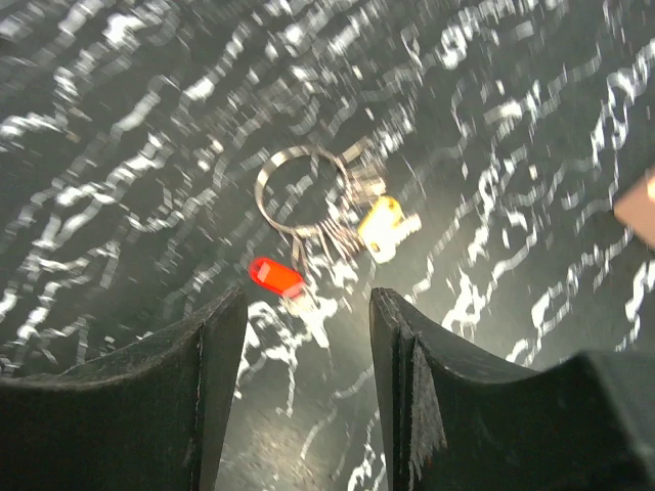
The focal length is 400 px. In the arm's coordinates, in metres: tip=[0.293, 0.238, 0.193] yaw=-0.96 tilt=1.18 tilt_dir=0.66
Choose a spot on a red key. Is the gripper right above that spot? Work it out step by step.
Red key: at (278, 278)
Spot straight below the gripper: (335, 337)
Error right in the image: about -0.046 m
Error up in the image: about 0.047 m
Image right, in the arm's axes = (cos(yaw), sin(yaw)) = (cos(-0.96), sin(-0.96)) = (0.574, -0.819)
Image up, in the arm's axes = (-sin(yaw), cos(yaw)) = (0.819, 0.574)
Move = error right * image right + error up * image up = -0.046 * (0.574, -0.819) + 0.047 * (0.819, 0.574) = (0.012, 0.065) m
Target = tip + move = (0.293, 0.238) + (0.012, 0.065) = (0.305, 0.303) m
Distance to move = sqrt(0.012^2 + 0.065^2) = 0.066 m
Lined up (within 0.02 m)? 0.066 >= 0.02, so no
